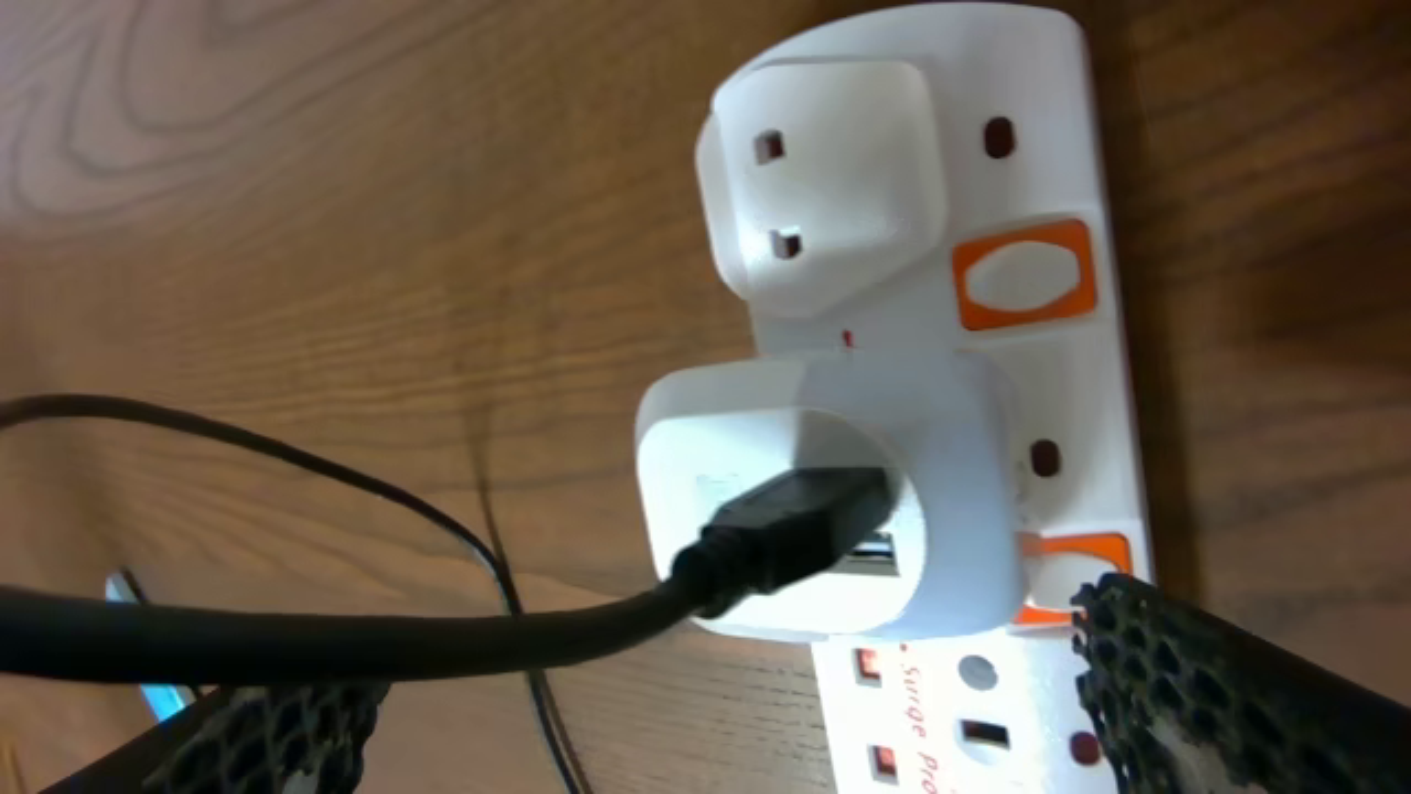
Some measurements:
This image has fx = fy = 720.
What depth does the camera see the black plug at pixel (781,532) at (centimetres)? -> 8.1 centimetres or so.
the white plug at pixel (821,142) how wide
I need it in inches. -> It's about 1.8 inches across.
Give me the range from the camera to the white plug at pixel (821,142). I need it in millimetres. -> The white plug at pixel (821,142) sits about 129 millimetres away.
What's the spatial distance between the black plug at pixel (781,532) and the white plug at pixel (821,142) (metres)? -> 0.079 metres or so.
